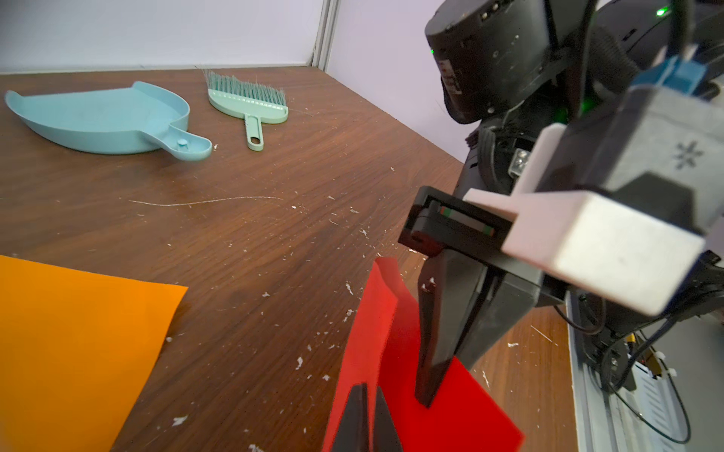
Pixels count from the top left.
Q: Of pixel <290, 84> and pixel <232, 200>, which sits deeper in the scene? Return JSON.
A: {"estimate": "pixel <290, 84>"}
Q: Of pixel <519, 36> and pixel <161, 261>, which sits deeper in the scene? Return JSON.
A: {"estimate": "pixel <161, 261>"}
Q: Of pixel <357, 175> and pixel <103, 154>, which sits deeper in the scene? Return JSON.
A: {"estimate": "pixel <357, 175>"}
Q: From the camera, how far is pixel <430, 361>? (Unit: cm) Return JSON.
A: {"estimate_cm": 12.8}
